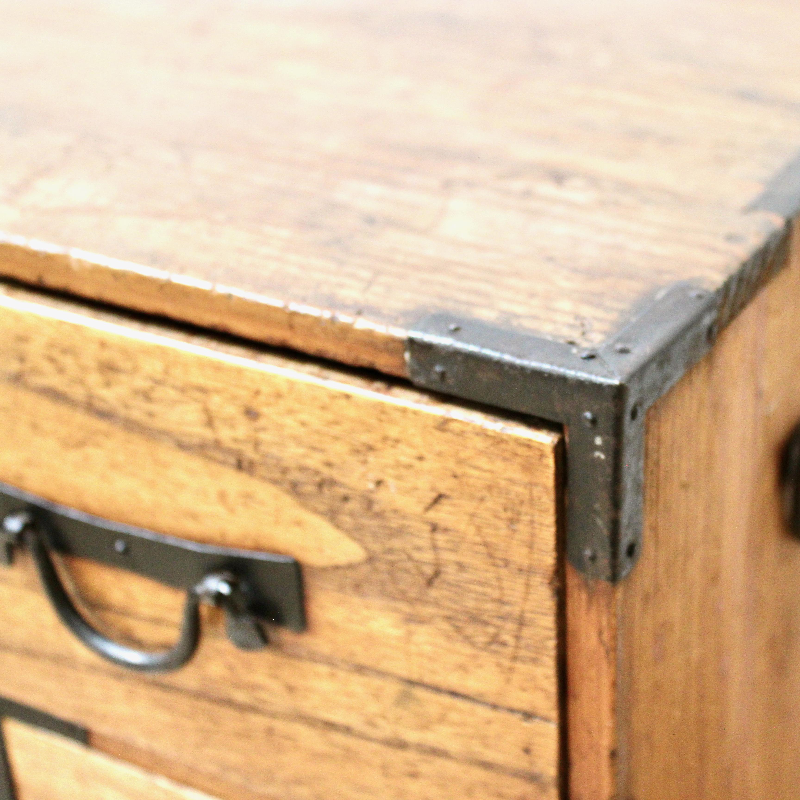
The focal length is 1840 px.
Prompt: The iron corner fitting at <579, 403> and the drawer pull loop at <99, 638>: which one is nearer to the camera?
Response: In this photo, of the iron corner fitting at <579, 403> and the drawer pull loop at <99, 638>, the one closer to the camera is the iron corner fitting.

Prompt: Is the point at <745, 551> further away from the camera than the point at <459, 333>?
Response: yes

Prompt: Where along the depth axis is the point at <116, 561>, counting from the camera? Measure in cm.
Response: The point at <116, 561> lies at roughly 52.1 cm from the camera.

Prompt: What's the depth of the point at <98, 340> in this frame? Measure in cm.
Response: The range from the camera to the point at <98, 340> is 49.0 cm.

